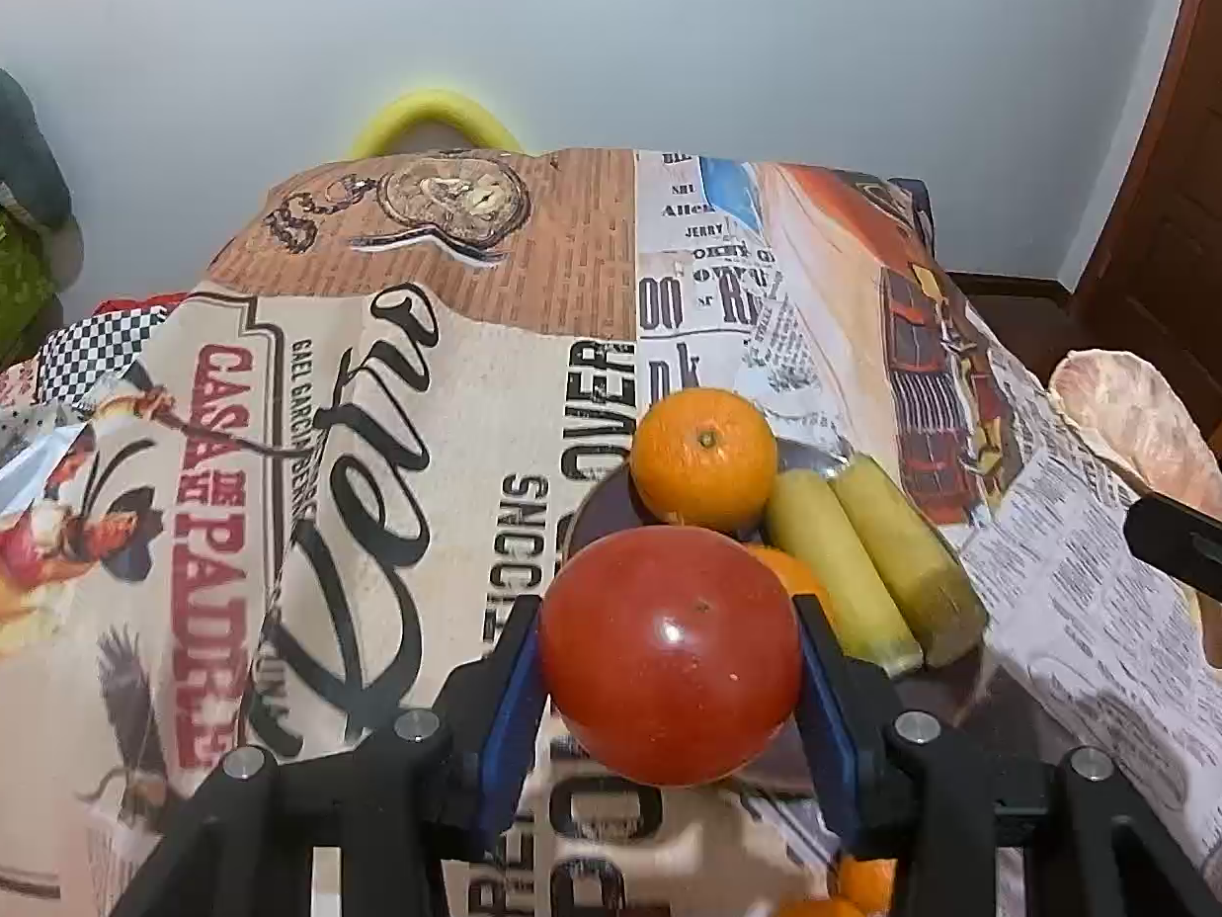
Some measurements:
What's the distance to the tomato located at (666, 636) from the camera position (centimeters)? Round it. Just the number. 9
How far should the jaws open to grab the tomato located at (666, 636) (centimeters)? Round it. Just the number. 4
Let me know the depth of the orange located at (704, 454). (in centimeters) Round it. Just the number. 26
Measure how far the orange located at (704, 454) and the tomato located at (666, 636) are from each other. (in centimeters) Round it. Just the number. 17
